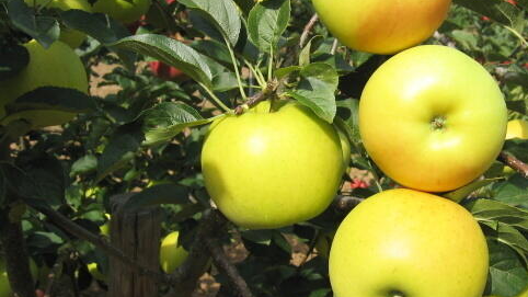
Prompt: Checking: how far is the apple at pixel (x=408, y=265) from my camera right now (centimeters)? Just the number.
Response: 38.6

